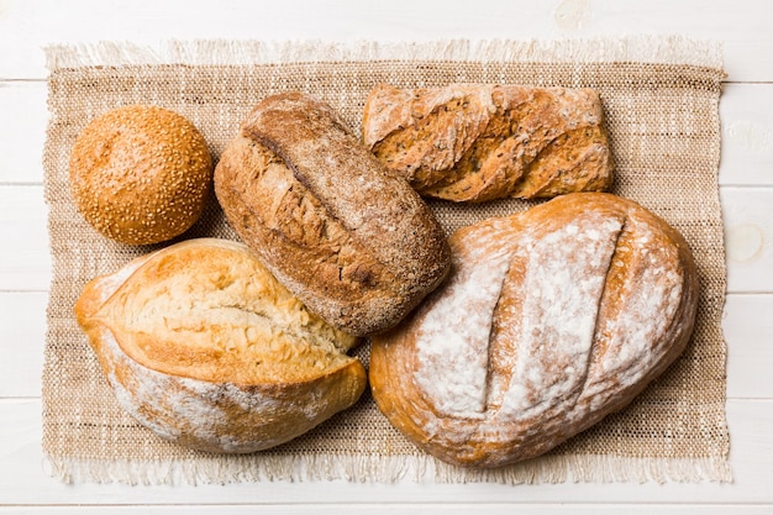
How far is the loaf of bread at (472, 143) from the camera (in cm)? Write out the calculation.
Opposite edges: (364, 143), (610, 143)
Actual span ≈ 17.6 cm
Apparent span = 610 - 364 = 246 px
Focal length ≈ 1490 px
Depth = focal length · actual span / apparent span = 1490 · 17.6 / 246 = 106.6 cm
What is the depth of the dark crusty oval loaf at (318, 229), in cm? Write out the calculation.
Opposite edges: (239, 129), (419, 304)
Actual span ≈ 17.2 cm
Apparent span = √((419 - 239)² + (304 - 129)²) = 251 px
Depth = focal length · actual span / apparent span = 1490 · 17.2 / 251 = 102.1 cm
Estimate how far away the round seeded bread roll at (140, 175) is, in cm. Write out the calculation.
Opposite edges: (68, 171), (213, 171)
Actual span ≈ 10.1 cm
Apparent span = 213 - 68 = 145 px
Depth = focal length · actual span / apparent span = 1490 · 10.1 / 145 = 103.8 cm
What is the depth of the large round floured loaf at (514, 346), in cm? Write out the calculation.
Opposite edges: (372, 340), (689, 340)
Actual span ≈ 22.1 cm
Apparent span = 689 - 372 = 317 px
Depth = focal length · actual span / apparent span = 1490 · 22.1 / 317 = 103.9 cm
